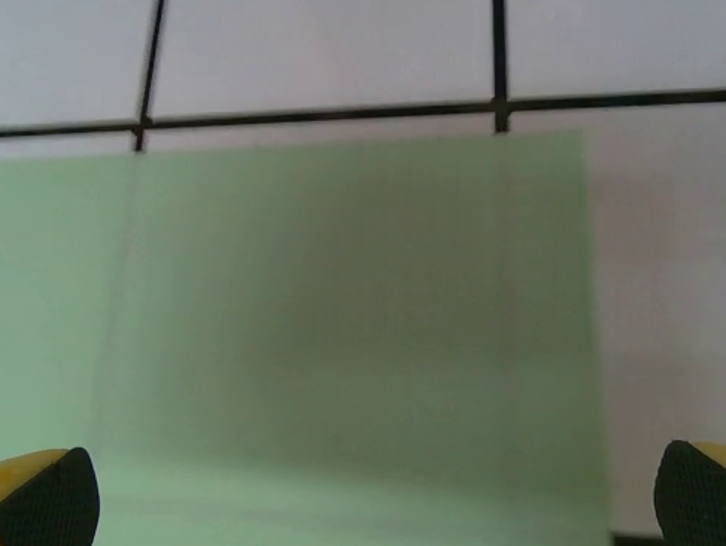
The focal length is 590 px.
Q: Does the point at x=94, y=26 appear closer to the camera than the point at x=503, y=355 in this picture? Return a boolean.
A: False
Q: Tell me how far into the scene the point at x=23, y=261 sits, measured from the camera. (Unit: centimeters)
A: About 16.3 cm
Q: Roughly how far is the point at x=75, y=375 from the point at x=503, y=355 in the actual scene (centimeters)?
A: About 10.8 cm
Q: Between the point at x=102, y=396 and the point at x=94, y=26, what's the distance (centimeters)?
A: About 11.2 cm
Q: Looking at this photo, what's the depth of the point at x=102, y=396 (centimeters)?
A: About 14.9 cm
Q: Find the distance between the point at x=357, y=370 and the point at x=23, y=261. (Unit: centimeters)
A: About 10.0 cm
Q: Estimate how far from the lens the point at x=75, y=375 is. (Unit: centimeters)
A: About 15.2 cm
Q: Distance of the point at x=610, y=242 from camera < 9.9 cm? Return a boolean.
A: False
